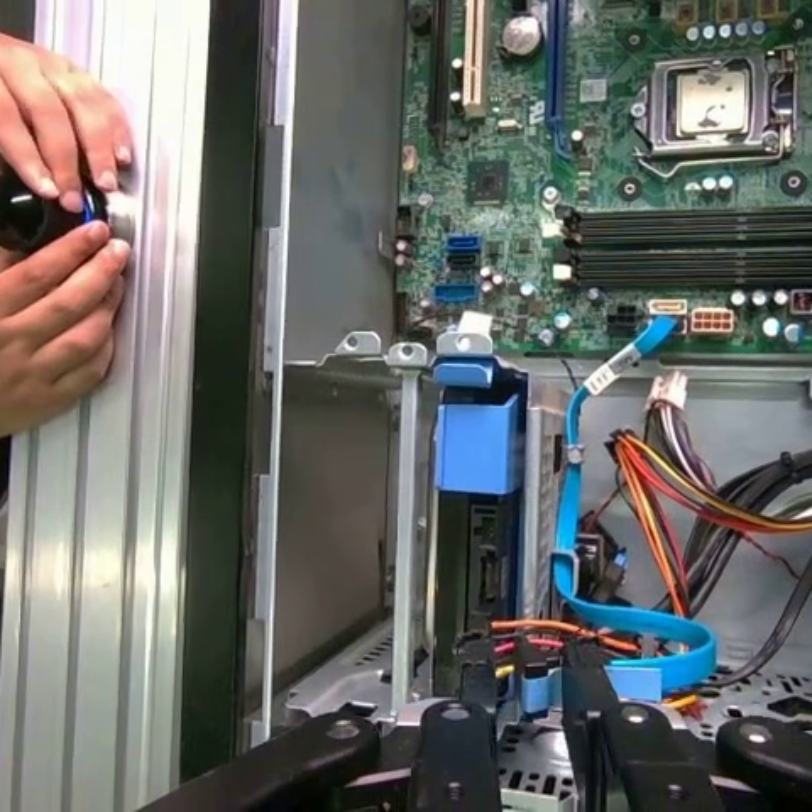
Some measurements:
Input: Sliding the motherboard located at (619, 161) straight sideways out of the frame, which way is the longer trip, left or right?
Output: left
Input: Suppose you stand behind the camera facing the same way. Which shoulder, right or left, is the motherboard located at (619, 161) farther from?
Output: left
